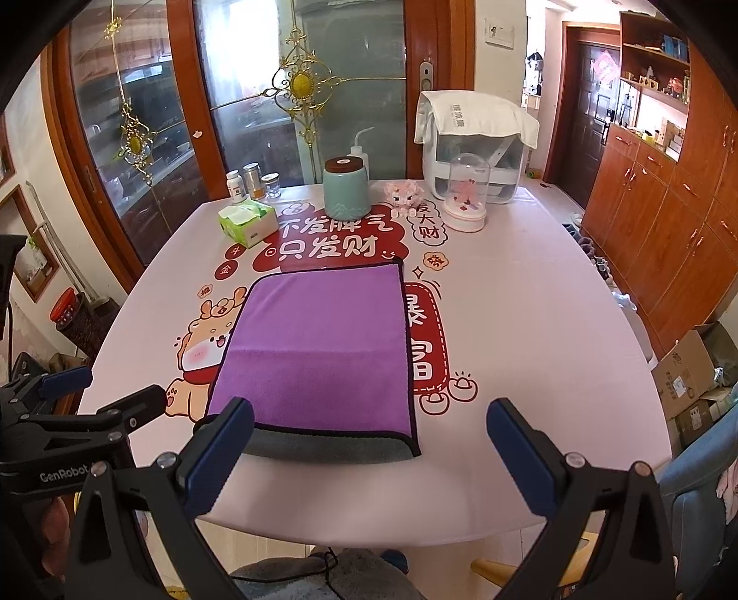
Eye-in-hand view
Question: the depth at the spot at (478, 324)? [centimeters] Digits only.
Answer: 43.1

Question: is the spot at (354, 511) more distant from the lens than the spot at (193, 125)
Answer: no

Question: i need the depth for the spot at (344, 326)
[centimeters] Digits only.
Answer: 43.6

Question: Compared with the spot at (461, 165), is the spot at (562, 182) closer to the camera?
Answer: no

